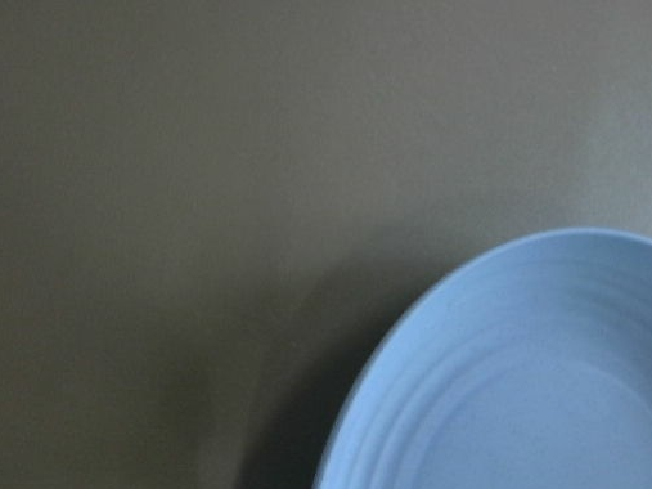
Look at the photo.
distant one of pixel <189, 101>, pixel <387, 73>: Pixel <387, 73>
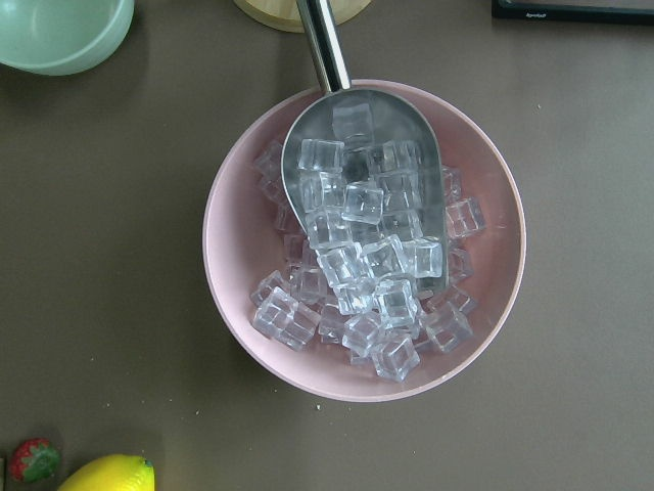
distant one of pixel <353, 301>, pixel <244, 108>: Pixel <244, 108>
